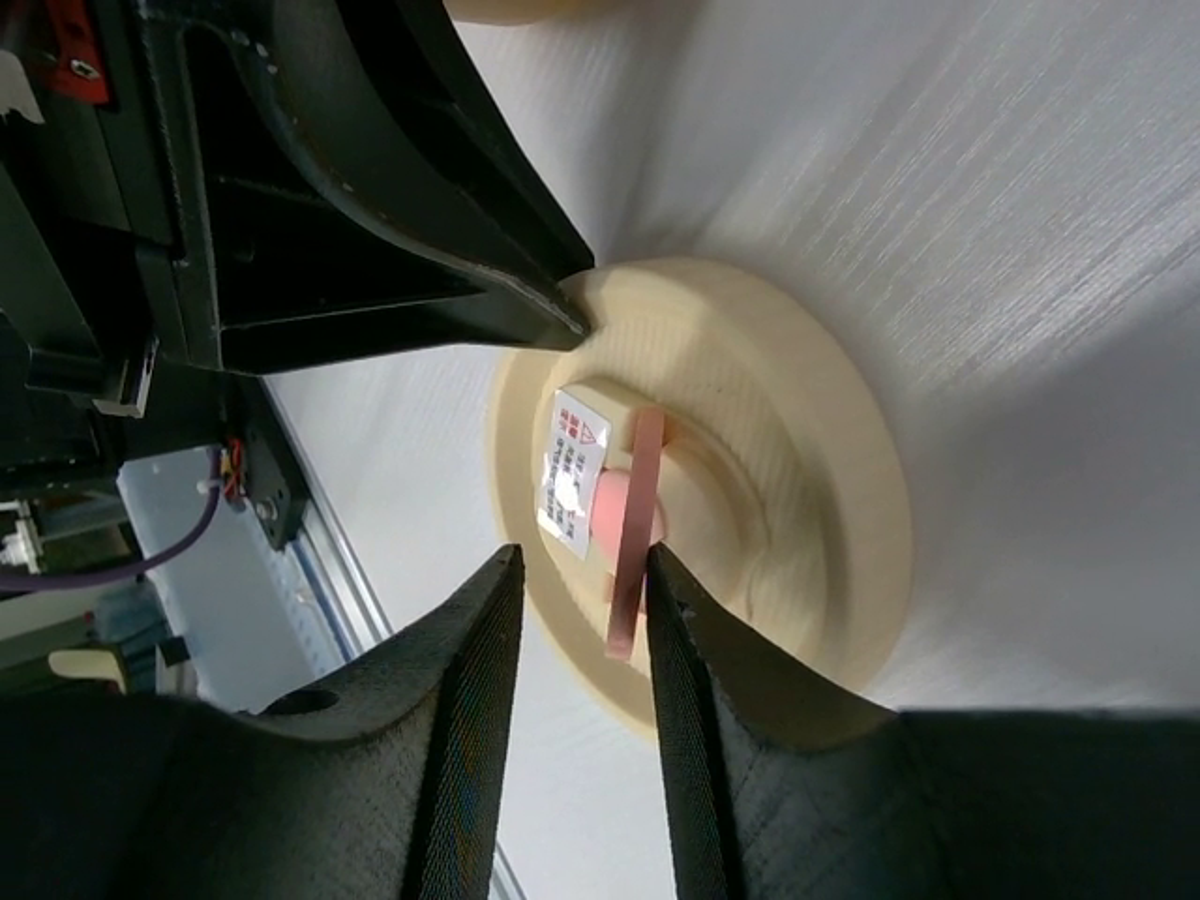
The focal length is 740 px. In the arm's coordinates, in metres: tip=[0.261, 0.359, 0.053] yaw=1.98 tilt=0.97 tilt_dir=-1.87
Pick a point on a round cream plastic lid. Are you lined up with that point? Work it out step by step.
Round cream plastic lid: pixel (780, 482)
Where the gripper would land if lowered straight down: (703, 509)
Error right in the image ~ 0.030 m
Error up in the image ~ 0.019 m
Image right, in the arm's axes = (cos(yaw), sin(yaw)) = (cos(1.98), sin(1.98)) = (-0.398, 0.917)
Image up, in the arm's axes = (-sin(yaw), cos(yaw)) = (-0.917, -0.398)
Move = error right * image right + error up * image up = 0.030 * (-0.398, 0.917) + 0.019 * (-0.917, -0.398) = (-0.029, 0.020) m
Goal = tip + move = (0.261, 0.359) + (-0.029, 0.020) = (0.232, 0.379) m
Length of the move = sqrt((-0.029)**2 + 0.020**2) = 0.035 m
Lined up (within 0.02 m)? 0.035 >= 0.02, so no
